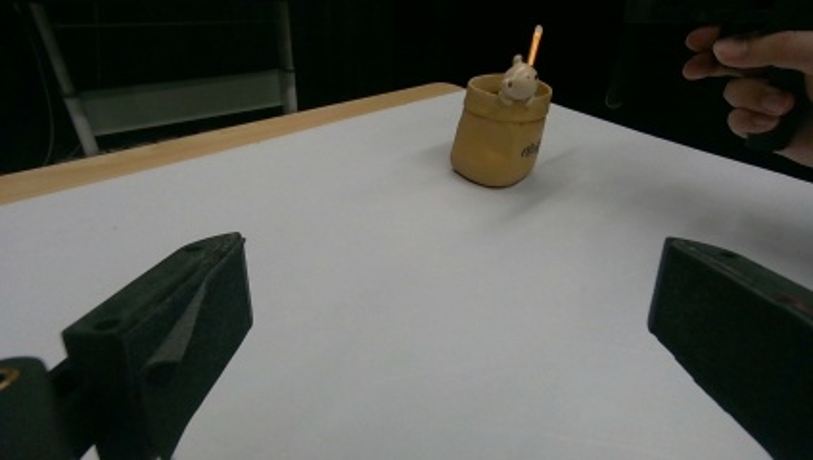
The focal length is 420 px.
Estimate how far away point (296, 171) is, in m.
0.367
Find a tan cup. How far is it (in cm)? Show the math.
Pixel: (499, 135)
Endpoints: (486, 186), (519, 54)
Size in the image = sqrt((519 - 486)**2 + (186 - 54)**2) = 136 px
True size ~ 10.7 cm
Depth = focal length * true size / size in the image = 420 * 10.7 / 136 = 33.0 cm
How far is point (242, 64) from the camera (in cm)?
161.4
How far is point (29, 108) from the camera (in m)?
1.276
